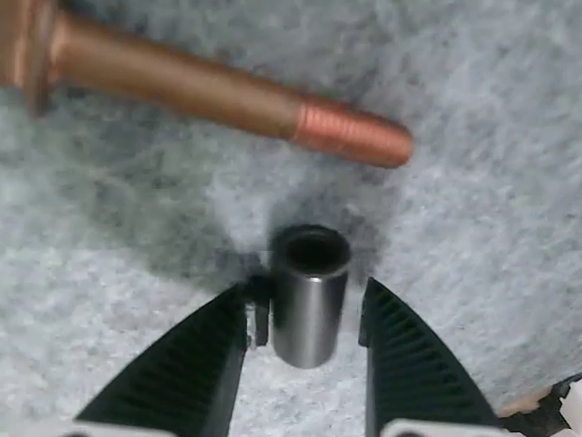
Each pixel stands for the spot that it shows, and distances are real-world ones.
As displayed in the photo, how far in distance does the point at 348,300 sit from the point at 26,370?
0.090 m

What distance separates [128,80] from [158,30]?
0.013 metres

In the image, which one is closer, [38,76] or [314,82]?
[38,76]

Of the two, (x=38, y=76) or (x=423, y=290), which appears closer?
(x=38, y=76)

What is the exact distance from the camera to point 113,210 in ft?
0.324

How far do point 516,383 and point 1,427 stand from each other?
189 millimetres

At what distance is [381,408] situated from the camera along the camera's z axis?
0.277 feet

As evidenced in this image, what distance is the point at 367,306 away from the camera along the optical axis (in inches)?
4.53

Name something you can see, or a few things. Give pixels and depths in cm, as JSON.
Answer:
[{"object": "copper bolt", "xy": [195, 86], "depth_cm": 7.7}, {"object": "dark metal sleeve", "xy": [310, 299], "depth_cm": 9.8}]

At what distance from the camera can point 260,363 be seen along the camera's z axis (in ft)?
0.468

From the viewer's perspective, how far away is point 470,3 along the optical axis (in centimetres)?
8.7

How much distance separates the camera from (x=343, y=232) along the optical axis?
0.116 meters

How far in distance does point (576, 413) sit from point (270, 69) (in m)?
0.200

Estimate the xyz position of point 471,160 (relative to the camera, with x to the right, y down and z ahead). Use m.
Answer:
(0.045, -0.014, 0.110)

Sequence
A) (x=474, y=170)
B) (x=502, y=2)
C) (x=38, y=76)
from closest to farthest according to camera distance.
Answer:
(x=38, y=76) < (x=502, y=2) < (x=474, y=170)

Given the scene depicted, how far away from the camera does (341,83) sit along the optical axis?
91 millimetres

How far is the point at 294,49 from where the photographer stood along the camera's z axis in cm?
8.6

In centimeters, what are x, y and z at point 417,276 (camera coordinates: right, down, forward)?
(3.8, 1.7, 13.2)
